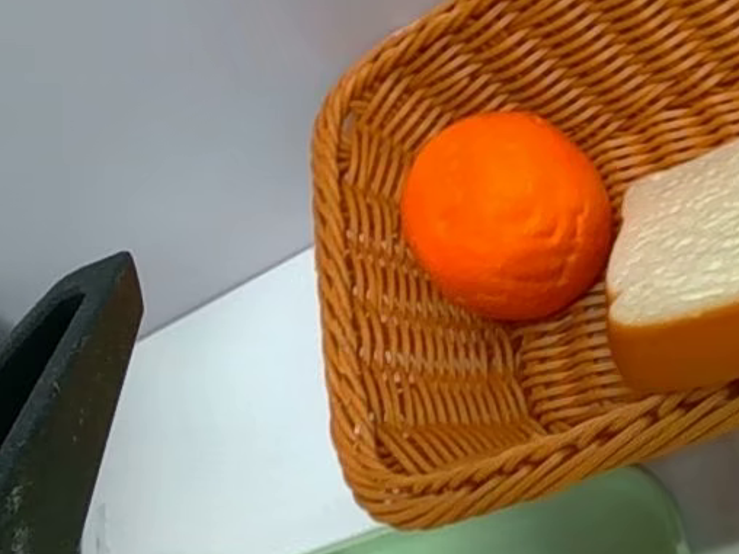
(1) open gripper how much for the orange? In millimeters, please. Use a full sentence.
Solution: The orange is roughly 68 mm across.
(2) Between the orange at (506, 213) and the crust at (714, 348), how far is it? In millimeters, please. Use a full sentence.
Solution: The segment joining the crust at (714, 348) and the orange at (506, 213) has a length of 105 mm.
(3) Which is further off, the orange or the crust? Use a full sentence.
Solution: Between the crust and the orange, the one that lies farther from the camera is the orange.
